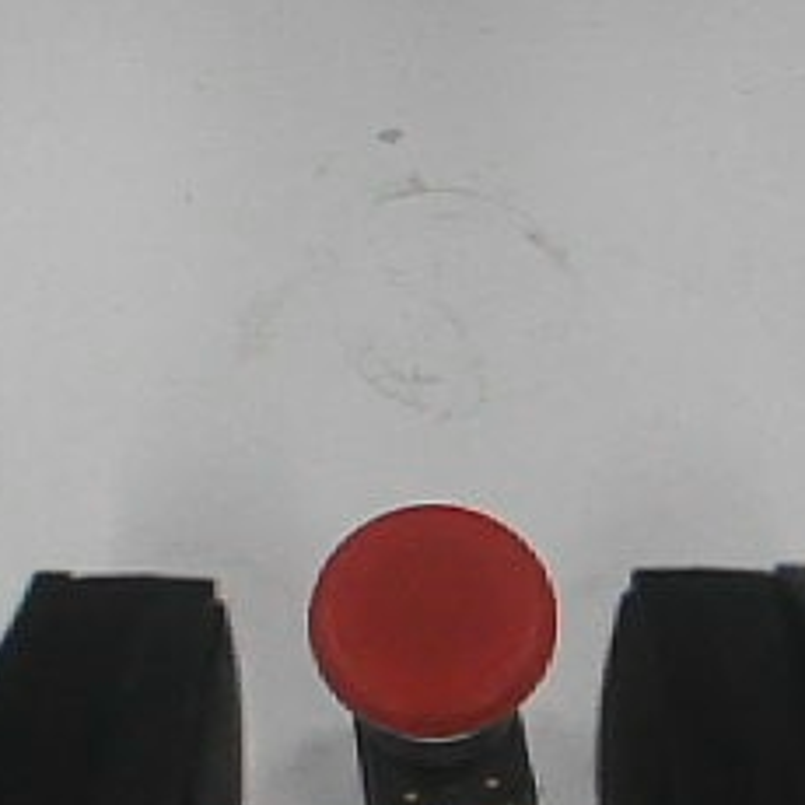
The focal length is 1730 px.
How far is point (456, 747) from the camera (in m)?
0.282
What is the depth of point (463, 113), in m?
0.437
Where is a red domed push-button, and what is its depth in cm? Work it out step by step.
Pixel: (435, 603)
Opposite edges: (309, 623), (554, 623)
Span in pixels = 554 - 309 = 245 px
Physical span ≈ 3.8 cm
Distance from the camera = focal length × physical span / span in pixels = 1730 × 3.8 / 245 = 26.8 cm
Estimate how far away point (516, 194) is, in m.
0.420
